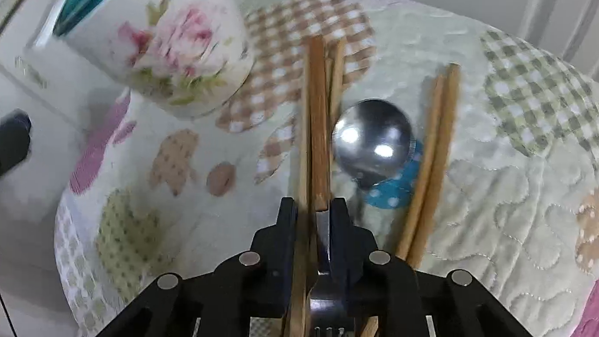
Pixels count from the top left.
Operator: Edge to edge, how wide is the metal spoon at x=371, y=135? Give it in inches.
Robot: approx. 1.6 inches
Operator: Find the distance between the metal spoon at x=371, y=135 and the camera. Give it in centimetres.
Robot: approx. 12.1 centimetres
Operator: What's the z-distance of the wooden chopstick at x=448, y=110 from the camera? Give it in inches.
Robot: approx. 5.0 inches
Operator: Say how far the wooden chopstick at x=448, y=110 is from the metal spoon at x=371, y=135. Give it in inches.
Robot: approx. 1.9 inches
